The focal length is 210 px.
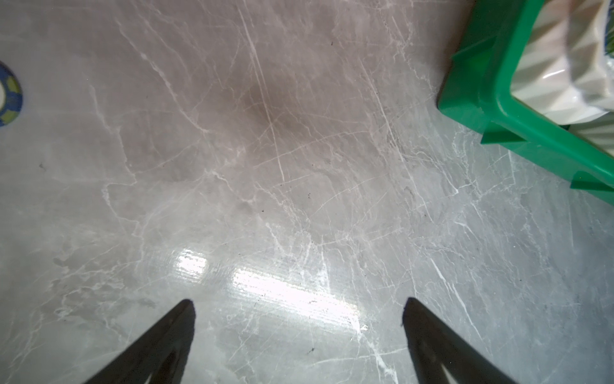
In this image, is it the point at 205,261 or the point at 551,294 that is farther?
the point at 551,294

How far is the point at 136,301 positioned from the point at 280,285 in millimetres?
112

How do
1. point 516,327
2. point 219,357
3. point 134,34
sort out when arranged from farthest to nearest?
1. point 516,327
2. point 219,357
3. point 134,34

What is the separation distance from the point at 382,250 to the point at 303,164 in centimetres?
10.7

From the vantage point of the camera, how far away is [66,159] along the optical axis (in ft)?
0.477

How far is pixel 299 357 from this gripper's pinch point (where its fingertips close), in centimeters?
14.3

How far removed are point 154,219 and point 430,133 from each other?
23.9cm

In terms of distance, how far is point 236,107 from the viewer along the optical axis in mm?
161

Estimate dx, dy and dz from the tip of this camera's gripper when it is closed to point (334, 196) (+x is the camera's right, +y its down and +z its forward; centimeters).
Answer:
(2.9, -4.4, 9.0)

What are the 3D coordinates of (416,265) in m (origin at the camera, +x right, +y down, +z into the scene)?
(0.113, 0.070, 0.211)

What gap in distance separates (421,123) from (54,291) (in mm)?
313

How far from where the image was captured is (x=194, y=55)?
151 millimetres

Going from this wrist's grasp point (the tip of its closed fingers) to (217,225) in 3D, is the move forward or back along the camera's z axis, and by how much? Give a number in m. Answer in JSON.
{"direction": "forward", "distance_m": 0.075}

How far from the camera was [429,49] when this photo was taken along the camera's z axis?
0.600ft

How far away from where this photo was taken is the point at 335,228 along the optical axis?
18.9 centimetres

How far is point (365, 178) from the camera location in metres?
0.188

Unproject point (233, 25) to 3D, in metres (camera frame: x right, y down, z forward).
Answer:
(-0.048, -0.109, 0.153)

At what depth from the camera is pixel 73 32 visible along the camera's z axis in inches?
5.38

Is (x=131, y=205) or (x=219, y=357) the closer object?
(x=131, y=205)

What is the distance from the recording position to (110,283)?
0.161m

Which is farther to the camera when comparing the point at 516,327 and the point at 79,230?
the point at 516,327

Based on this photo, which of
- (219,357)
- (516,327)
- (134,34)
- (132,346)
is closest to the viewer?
(132,346)

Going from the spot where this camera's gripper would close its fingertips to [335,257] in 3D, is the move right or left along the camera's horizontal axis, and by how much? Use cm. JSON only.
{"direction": "right", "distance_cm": 3.1}

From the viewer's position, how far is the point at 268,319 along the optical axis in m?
0.189

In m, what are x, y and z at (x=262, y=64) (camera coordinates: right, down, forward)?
(-0.028, -0.087, 0.160)

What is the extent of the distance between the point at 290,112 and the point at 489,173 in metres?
0.203

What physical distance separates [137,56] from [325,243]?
18.9 centimetres
